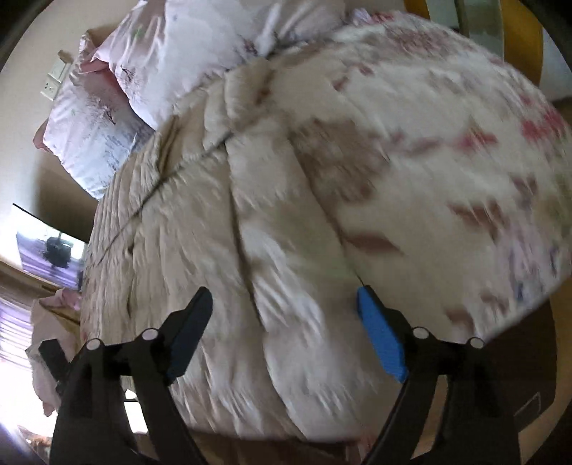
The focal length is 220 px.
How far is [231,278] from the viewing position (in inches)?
5.83

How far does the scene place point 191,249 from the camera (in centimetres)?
16.8

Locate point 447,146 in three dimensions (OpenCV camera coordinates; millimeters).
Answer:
(133, -73, 135)

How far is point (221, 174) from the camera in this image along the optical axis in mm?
194

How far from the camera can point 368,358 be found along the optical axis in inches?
3.95

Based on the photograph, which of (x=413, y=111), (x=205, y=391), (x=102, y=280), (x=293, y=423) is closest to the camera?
(x=293, y=423)

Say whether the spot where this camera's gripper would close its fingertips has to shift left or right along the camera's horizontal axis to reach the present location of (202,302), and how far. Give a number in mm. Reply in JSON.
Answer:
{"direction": "left", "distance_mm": 42}

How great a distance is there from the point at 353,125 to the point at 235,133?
129 mm

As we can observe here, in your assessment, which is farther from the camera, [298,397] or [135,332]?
[135,332]

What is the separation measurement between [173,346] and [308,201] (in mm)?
131

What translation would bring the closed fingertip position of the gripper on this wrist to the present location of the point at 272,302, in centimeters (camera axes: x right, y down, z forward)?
(-0.9, 0.6, 0.7)

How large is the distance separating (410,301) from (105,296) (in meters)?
0.36

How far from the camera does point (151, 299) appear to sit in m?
0.17

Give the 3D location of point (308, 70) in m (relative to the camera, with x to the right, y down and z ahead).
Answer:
(0.033, -0.234, 0.250)

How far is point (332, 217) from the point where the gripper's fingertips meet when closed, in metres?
0.07

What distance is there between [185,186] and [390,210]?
0.653 ft

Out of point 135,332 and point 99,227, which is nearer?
point 135,332

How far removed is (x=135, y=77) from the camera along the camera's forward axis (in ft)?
1.05

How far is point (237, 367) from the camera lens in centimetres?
13.0

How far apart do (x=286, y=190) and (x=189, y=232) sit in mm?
90

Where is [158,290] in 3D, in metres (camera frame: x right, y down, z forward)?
(-0.111, 0.048, 0.165)

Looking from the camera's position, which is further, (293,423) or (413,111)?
(413,111)

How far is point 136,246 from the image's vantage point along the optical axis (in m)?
0.22

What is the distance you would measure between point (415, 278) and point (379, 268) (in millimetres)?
25

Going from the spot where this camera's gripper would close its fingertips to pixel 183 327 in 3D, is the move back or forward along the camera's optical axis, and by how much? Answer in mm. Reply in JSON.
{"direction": "back", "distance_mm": 52}

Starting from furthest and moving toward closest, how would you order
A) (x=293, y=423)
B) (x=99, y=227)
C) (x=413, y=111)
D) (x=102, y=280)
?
(x=99, y=227) → (x=102, y=280) → (x=413, y=111) → (x=293, y=423)

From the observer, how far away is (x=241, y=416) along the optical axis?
0.11 meters
